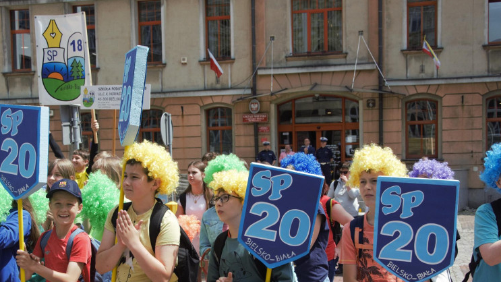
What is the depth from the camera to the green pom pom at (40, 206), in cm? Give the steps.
Edge pixels: (34, 192), (44, 222)
Physical size across the line of sight ≈ 24.1 cm
Size in the image = √((44 - 34)² + (222 - 192)²) = 32 px
Focal length ≈ 580 px
Depth = focal length × physical size / size in the image = 580 × 24.1 / 32 = 436.8 cm
